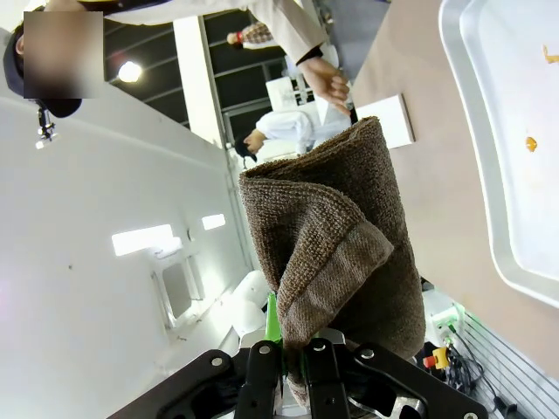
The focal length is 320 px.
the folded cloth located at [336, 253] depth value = 0.11 metres
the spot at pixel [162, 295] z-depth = 2.87 metres
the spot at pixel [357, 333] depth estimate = 0.13 metres
